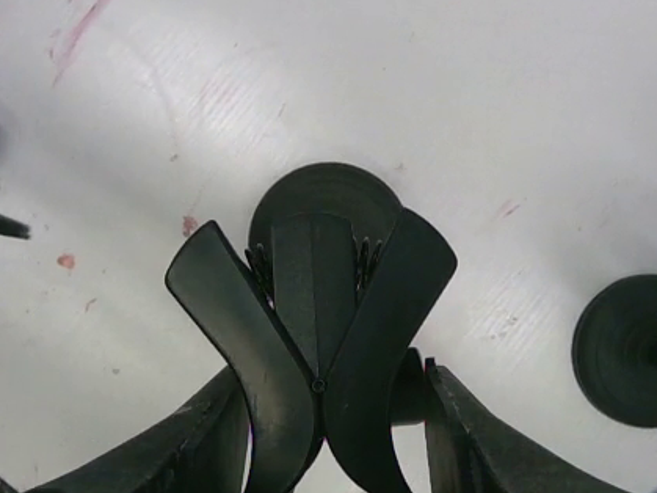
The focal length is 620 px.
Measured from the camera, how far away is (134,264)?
1.475 ft

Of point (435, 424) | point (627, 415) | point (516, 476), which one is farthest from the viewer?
point (627, 415)

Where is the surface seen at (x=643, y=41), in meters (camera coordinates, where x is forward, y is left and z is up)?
(0.432, -0.223, 0.144)

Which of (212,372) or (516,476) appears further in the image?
(212,372)

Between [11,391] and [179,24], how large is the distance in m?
0.290

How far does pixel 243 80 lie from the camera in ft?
1.467

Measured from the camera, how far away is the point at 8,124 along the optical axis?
45.6cm

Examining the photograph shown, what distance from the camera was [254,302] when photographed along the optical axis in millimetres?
120

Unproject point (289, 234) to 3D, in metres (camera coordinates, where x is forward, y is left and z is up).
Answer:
(0.124, 0.008, 0.002)

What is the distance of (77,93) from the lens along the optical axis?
0.454 metres

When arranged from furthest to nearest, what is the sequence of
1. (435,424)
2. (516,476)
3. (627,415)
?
(627,415) > (435,424) > (516,476)

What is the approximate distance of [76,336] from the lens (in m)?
0.451

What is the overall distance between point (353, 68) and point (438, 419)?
365 millimetres

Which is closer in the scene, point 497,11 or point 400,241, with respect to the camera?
point 400,241

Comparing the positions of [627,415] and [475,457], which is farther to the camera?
[627,415]

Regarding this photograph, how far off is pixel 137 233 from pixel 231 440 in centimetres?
35.6

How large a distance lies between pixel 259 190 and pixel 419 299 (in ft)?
1.099

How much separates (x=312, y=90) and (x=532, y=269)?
0.659 feet

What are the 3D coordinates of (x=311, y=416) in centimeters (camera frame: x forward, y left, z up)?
(11.5, 0.3, -3.2)

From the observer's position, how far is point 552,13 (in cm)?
43.6

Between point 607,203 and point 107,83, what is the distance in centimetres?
36.5

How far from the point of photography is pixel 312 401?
11.7 cm

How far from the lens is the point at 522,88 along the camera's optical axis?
0.436m
